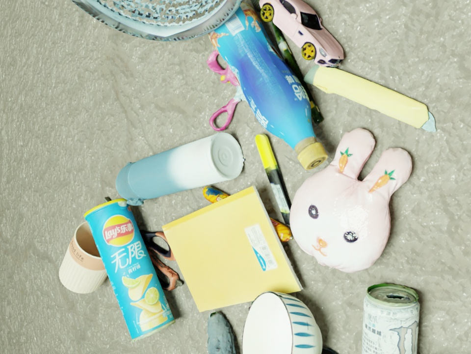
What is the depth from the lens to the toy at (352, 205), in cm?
50.1
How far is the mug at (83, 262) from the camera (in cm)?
79.3
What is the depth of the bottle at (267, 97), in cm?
52.2
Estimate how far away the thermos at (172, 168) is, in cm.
64.8
